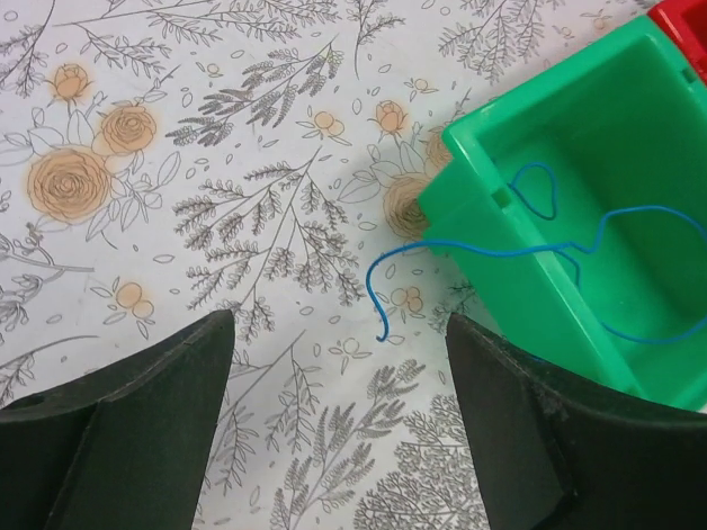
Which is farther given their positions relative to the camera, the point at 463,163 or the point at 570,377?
the point at 463,163

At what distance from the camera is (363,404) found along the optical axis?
0.736 ft

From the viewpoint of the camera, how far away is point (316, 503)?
0.697 feet

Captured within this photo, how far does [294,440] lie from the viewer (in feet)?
0.708

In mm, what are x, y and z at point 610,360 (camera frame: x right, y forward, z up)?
(97, 167, -36)

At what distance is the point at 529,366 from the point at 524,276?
9.0cm

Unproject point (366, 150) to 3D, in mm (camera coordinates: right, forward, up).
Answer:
(7, 250, 65)

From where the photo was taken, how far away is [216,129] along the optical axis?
23.7 centimetres

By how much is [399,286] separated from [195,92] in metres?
0.153

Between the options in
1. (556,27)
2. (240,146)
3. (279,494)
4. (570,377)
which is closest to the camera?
(570,377)

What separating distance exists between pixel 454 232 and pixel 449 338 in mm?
76

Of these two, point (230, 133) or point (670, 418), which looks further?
point (230, 133)

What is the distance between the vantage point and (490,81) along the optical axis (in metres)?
0.271

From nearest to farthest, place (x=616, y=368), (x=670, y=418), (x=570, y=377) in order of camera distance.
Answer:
(x=670, y=418) < (x=570, y=377) < (x=616, y=368)

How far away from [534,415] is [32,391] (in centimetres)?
22.0

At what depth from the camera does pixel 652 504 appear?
0.056 meters

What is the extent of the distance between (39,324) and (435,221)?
0.663 ft

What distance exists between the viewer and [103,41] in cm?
23.5

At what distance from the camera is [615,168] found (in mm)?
245

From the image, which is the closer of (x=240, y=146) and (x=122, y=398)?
(x=122, y=398)

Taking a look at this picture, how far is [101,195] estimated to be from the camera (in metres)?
0.221

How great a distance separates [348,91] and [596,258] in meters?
0.174

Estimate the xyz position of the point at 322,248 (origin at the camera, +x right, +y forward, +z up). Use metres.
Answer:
(-0.017, 0.235, 0.009)
